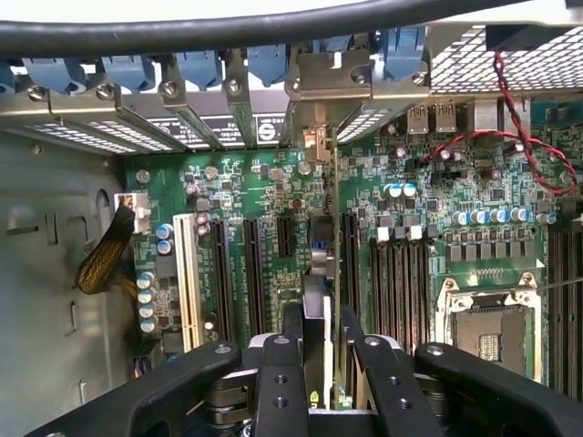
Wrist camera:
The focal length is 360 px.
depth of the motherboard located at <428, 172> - 233 mm
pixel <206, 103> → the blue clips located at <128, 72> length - 26 mm
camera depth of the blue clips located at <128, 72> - 101 mm
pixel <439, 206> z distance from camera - 235 mm
